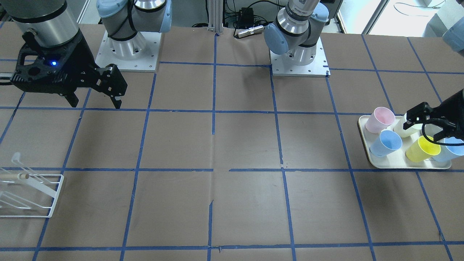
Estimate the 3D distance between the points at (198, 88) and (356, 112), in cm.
63.7
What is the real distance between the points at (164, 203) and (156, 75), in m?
0.53
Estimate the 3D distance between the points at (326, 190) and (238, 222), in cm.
30.8
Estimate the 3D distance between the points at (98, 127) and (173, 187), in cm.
36.5
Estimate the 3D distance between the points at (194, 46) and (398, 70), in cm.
92.6
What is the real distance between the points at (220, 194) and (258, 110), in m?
0.36
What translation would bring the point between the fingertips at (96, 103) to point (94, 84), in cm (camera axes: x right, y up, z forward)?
3.3, 2.8, -7.2
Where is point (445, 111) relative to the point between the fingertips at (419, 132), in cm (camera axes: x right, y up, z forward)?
-1.9, 5.2, -11.2
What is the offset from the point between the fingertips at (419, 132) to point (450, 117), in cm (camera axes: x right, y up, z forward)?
-1.5, 3.5, -12.0
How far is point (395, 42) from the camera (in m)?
1.22
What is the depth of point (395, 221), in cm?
79.7
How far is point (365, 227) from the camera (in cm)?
78.1
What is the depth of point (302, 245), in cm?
74.7
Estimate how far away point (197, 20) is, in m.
2.26
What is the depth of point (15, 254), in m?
0.70
